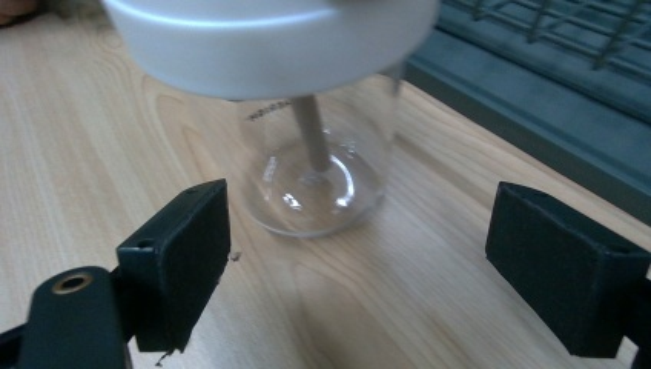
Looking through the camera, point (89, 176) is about 7 in away.
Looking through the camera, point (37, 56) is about 10 in away.
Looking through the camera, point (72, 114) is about 8 in away.
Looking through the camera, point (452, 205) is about 6 in away.
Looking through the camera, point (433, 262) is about 5 in away.
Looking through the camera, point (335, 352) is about 5 in away.
